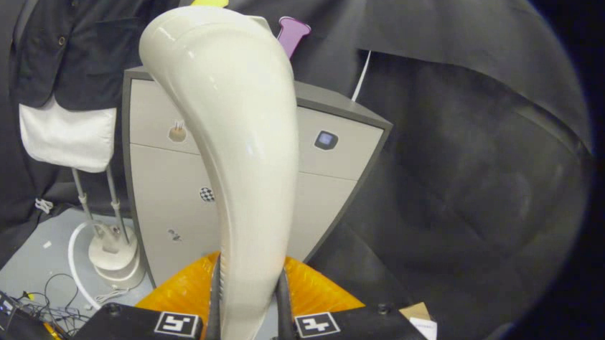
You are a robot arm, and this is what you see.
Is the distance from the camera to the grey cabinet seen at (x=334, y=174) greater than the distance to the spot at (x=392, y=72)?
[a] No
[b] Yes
a
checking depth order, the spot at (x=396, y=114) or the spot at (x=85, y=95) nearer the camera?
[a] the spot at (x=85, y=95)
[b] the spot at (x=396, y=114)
a
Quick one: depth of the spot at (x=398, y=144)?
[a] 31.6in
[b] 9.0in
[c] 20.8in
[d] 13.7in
a
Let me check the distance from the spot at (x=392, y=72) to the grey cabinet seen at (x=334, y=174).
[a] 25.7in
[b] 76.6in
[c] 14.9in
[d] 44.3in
a
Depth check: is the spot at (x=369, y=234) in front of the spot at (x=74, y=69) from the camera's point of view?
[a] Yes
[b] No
b
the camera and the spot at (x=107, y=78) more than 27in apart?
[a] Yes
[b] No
b
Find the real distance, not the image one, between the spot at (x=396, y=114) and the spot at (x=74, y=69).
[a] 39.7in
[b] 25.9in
a
